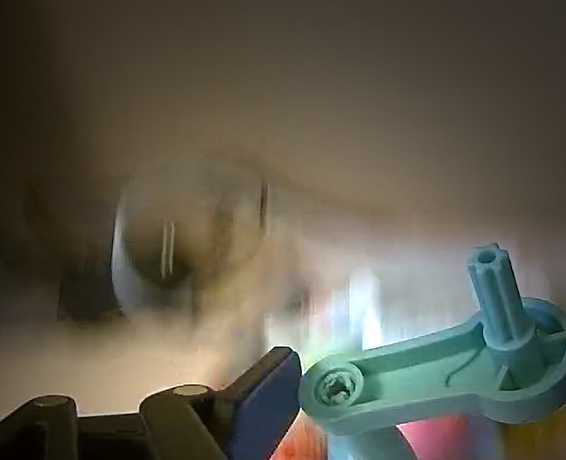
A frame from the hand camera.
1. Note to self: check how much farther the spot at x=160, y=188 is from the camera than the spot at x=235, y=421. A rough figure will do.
40 centimeters.
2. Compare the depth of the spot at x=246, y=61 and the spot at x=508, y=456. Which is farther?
The spot at x=246, y=61.
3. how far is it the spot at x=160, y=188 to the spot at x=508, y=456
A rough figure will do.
34 centimeters.
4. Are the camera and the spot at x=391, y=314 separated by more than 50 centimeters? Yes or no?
No.
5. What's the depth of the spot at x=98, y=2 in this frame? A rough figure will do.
44 centimeters.
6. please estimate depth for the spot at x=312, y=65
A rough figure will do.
42 centimeters.
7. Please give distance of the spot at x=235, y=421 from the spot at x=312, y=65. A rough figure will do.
35 centimeters.
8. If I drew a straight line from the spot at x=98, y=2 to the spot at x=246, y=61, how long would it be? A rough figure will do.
12 centimeters.
